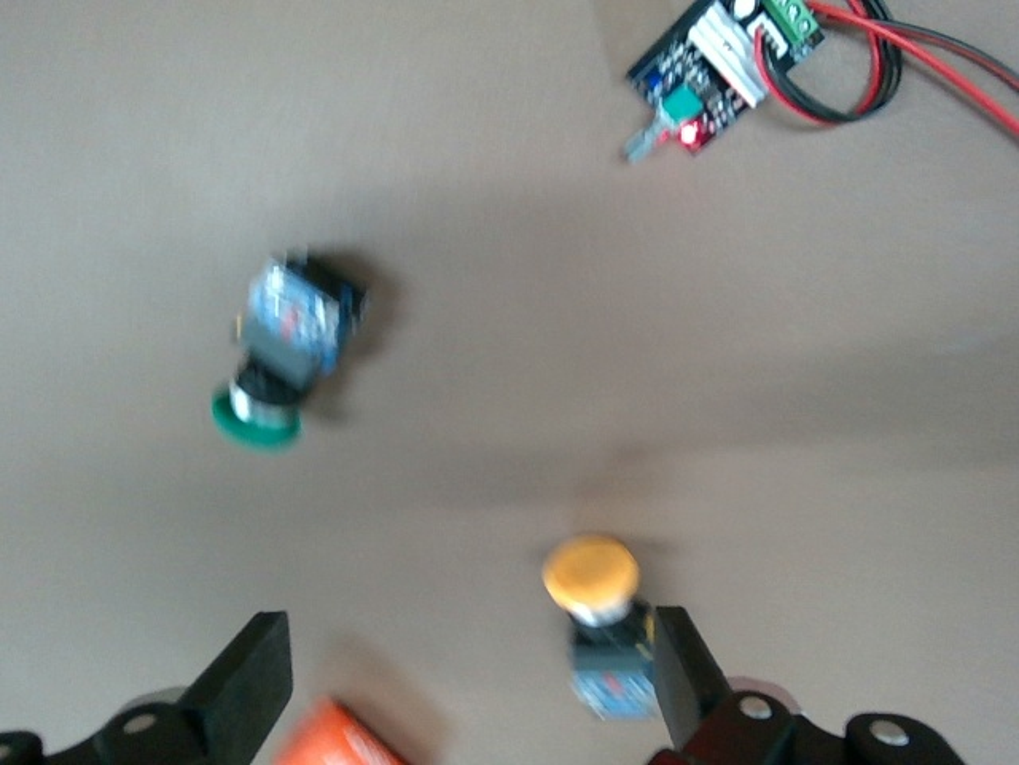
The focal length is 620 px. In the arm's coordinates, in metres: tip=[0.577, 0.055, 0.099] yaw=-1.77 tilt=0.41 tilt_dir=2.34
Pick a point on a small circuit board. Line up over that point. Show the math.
Small circuit board: pixel (725, 72)
Where the gripper would land: (550, 433)
Error right in the image ≈ 0.055 m
Error up in the image ≈ 0.136 m
Image right, in the arm's axes = (cos(yaw), sin(yaw)) = (cos(-1.77), sin(-1.77)) = (-0.198, -0.980)
Image up, in the arm's axes = (-sin(yaw), cos(yaw)) = (0.980, -0.198)
Move = error right · image right + error up · image up = 0.055 · (-0.198, -0.980) + 0.136 · (0.980, -0.198) = (0.122, -0.081) m
New position = tip + move = (0.577, 0.055) + (0.122, -0.081) = (0.699, -0.026) m
Distance to move = √(0.122² + (-0.081)²) = 0.146 m
Lined up to begin with (within 0.02 m)? 0.146 ≥ 0.02, so no
